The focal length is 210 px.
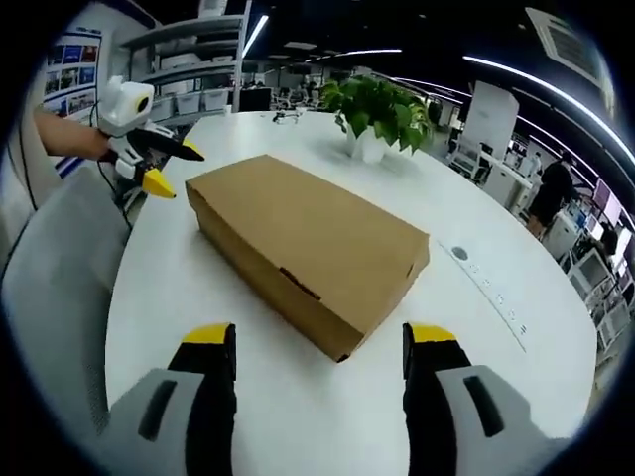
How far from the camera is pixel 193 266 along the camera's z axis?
0.253m

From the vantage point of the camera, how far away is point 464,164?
243.9cm

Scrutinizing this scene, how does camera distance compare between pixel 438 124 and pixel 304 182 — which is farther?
pixel 438 124

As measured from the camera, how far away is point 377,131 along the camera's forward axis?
1.671 feet

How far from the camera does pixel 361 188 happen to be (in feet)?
1.605

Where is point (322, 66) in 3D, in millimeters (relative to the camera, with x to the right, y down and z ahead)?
(155, -5467, 5211)

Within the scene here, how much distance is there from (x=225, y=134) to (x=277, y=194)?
0.775 meters

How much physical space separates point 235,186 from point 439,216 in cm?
44.3

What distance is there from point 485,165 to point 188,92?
391.8 cm

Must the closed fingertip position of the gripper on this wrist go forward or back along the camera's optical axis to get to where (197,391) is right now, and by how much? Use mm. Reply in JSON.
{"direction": "back", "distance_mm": 80}

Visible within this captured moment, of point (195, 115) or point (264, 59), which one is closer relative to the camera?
point (195, 115)

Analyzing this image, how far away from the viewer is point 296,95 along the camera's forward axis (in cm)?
528.2

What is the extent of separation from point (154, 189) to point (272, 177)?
0.162m

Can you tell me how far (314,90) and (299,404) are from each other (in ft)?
23.137

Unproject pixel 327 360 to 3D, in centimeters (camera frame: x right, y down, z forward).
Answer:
(1.0, 12.9, 18.6)

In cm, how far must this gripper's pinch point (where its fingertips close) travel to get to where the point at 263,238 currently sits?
9.7

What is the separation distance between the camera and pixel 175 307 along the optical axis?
0.653 feet

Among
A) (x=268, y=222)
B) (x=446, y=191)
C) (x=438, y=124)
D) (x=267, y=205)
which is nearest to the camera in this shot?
(x=268, y=222)

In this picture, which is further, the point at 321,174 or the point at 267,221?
the point at 321,174

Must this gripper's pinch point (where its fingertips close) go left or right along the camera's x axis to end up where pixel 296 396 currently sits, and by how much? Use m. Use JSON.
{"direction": "left", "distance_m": 0.032}

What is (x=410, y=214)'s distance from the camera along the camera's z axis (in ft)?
1.406

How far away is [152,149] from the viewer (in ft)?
0.746

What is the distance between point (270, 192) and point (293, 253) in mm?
105

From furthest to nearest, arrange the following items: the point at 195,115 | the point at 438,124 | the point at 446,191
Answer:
1. the point at 438,124
2. the point at 195,115
3. the point at 446,191

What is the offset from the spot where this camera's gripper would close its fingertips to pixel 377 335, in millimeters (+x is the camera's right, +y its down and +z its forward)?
(56, 61, 85)

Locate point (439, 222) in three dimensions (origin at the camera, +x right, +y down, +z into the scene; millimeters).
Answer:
(278, -27, 424)

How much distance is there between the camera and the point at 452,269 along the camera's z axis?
310mm
